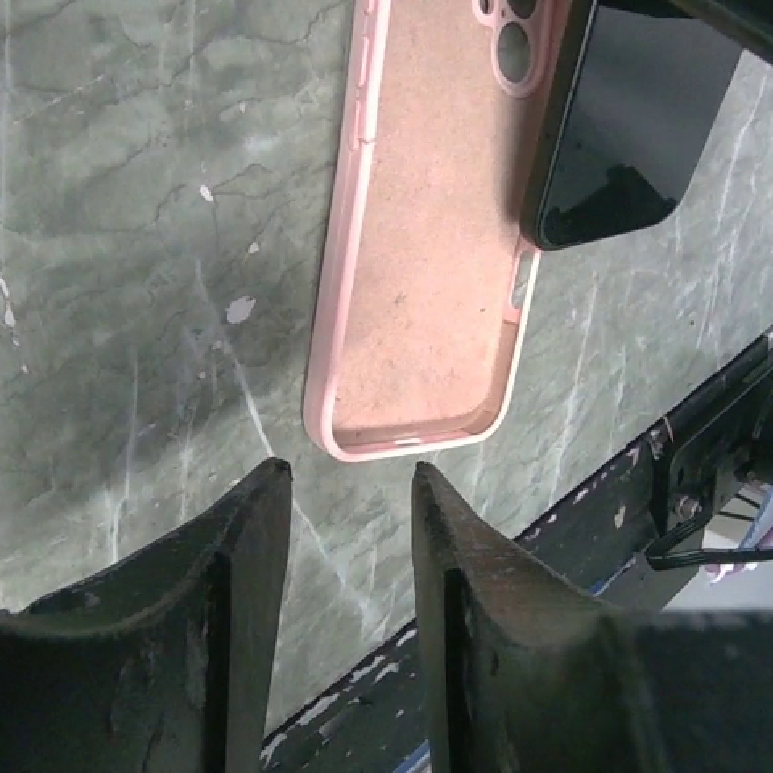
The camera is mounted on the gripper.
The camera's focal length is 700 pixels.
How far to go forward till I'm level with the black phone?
0.139m
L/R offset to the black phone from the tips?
right: 0.090m
